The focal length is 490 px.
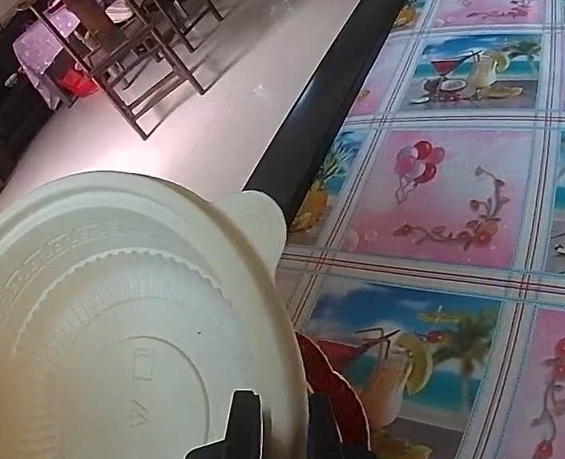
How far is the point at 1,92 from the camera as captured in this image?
3583mm

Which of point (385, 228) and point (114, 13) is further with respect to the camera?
point (114, 13)

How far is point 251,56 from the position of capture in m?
2.55

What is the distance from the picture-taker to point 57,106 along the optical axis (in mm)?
3779

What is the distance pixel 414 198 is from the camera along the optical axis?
0.35 metres

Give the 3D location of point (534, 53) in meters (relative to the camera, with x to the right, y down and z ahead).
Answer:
(0.229, -0.166, 0.390)

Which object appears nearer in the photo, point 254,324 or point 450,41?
point 254,324

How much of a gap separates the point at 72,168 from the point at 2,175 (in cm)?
109.5

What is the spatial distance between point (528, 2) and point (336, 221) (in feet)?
1.12

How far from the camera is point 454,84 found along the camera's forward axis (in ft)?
1.34

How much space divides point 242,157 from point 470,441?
1776 millimetres

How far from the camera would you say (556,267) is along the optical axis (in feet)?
0.86

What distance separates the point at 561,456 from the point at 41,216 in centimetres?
25.1

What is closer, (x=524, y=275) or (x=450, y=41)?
(x=524, y=275)

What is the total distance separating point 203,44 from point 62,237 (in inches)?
124.01

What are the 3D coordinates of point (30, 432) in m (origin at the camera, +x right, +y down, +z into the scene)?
(-0.095, 0.074, 0.156)

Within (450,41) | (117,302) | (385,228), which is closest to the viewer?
(117,302)

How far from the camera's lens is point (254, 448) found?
9.2 centimetres

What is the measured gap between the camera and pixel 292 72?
2204 mm

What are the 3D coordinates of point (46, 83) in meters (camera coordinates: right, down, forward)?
(-1.883, -1.214, 3.532)

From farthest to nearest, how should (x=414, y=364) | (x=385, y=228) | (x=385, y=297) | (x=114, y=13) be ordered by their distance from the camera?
(x=114, y=13) > (x=385, y=228) > (x=385, y=297) > (x=414, y=364)

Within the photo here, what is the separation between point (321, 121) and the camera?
18.25 inches

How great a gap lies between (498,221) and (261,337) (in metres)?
0.24
